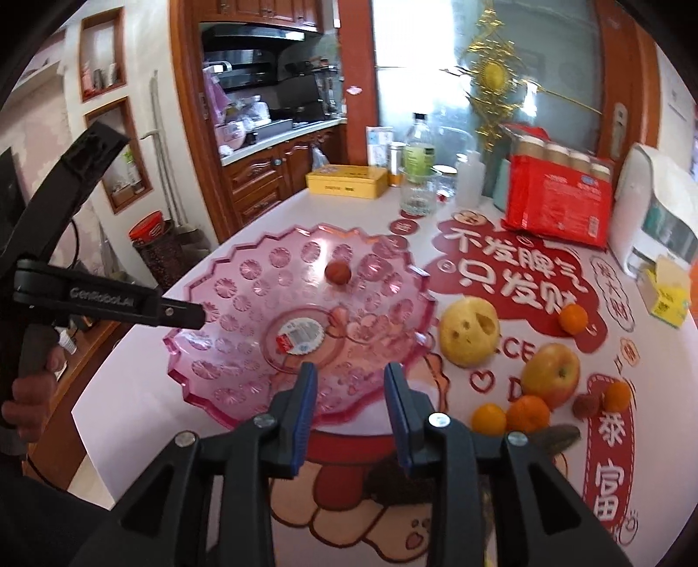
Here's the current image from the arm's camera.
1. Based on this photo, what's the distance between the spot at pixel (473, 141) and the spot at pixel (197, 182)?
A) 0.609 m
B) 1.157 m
B
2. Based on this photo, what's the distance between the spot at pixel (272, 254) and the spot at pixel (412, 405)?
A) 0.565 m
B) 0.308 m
B
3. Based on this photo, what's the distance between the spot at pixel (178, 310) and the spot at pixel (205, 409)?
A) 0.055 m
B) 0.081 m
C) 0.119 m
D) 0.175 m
B
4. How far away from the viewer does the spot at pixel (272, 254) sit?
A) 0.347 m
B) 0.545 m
A
